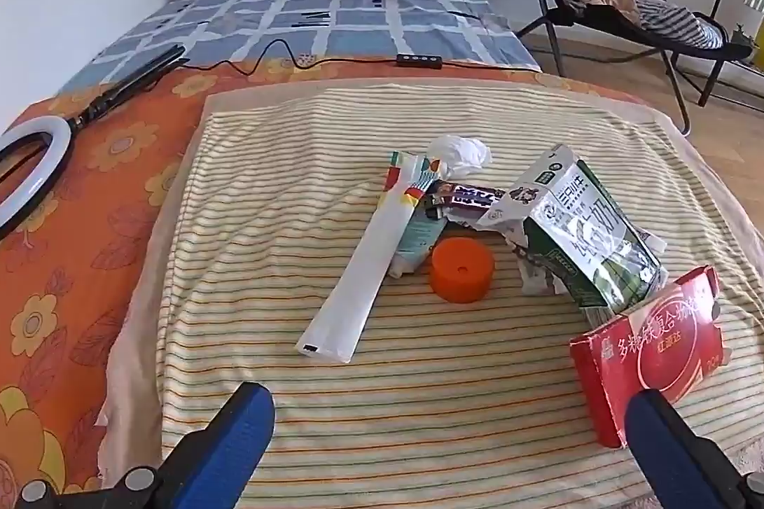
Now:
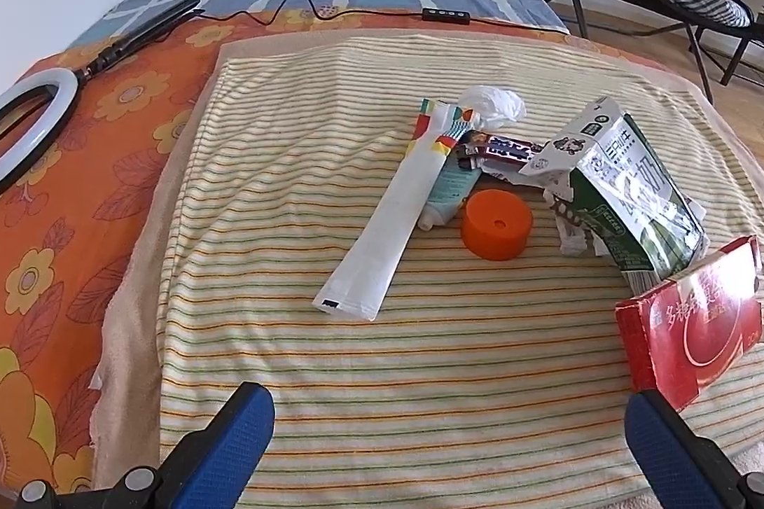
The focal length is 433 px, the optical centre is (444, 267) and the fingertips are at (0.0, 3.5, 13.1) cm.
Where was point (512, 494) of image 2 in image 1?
out of view
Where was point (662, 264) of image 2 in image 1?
[615, 299]
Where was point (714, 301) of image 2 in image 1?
[669, 331]
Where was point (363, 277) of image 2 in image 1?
[339, 323]
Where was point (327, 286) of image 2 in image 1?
[307, 332]
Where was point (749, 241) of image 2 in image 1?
[706, 271]
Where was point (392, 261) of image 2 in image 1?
[365, 307]
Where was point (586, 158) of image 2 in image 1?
[539, 206]
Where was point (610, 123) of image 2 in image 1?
[563, 170]
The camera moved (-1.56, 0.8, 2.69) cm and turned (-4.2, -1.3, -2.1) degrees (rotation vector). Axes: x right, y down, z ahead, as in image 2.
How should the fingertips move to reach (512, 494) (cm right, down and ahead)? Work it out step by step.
Match in image 1: out of view, so can't triangulate
Depth by eye ≈ 20.0 cm
Right of the camera ≈ 3.5 cm
Down from the camera ≈ 11.8 cm
Offset = (right, down, depth) - fingertips = (3.5, 11.8, 20.0) - (0.0, 3.5, 13.1) = (3.5, 8.3, 6.9) cm
Is that point where the fingertips would close? no
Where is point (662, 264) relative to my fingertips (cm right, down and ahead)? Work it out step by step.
Match in image 1: (615, 299)
Lens distortion: too large to triangulate
Depth by eye ≈ 25.2 cm
Right of the camera ≈ 13.9 cm
Down from the camera ≈ -0.2 cm
Offset = (right, down, depth) - fingertips = (13.9, -0.2, 25.2) - (0.0, 3.5, 13.1) = (13.9, -3.7, 12.1) cm
Is that point where the fingertips would close? no
